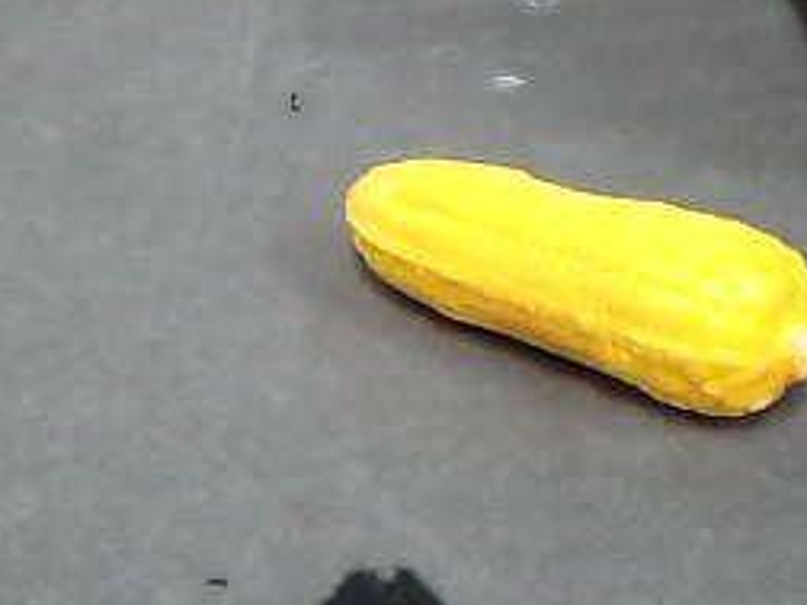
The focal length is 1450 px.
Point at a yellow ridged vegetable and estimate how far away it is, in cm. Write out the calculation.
Pixel: (581, 280)
Edge pixels: (565, 358), (605, 197)
Size in the image = sqrt((605 - 565)^2 + (358 - 197)^2) = 166 px
True size ≈ 4.1 cm
Distance from the camera = focal length * true size / size in the image = 1450 * 4.1 / 166 = 35.8 cm
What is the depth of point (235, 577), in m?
0.313
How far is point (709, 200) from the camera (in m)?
0.441
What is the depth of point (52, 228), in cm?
44.9
